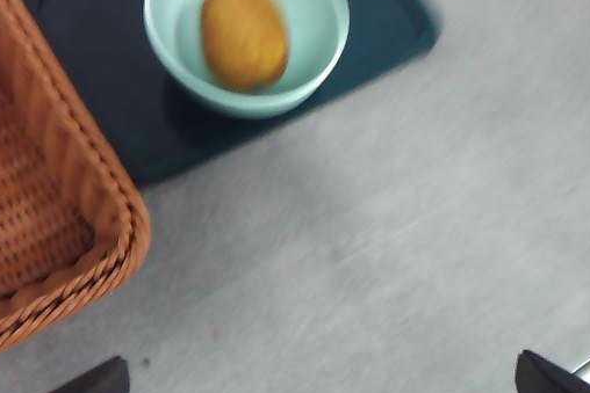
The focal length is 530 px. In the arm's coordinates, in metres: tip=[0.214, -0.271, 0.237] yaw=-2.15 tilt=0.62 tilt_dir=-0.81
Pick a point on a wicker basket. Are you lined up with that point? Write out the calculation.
Wicker basket: pixel (14, 195)
Where the gripper would land if lowered vertically: (272, 371)
Offset right in the picture ≈ -0.156 m
Offset up in the picture ≈ 0.106 m
Picture right, in the arm's axes = (cos(yaw), sin(yaw)) = (cos(-2.15), sin(-2.15)) = (-0.547, -0.837)
Picture up, in the arm's axes = (-sin(yaw), cos(yaw)) = (0.837, -0.547)
Move = offset right * picture right + offset up * picture up = -0.156 * (-0.547, -0.837) + 0.106 * (0.837, -0.547) = (0.174, 0.073) m
New position = tip + move = (0.214, -0.271) + (0.174, 0.073) = (0.388, -0.198) m
Length of the move = sqrt(0.174^2 + 0.073^2) = 0.189 m
Lined up (within 0.02 m)? 0.189 >= 0.02, so no
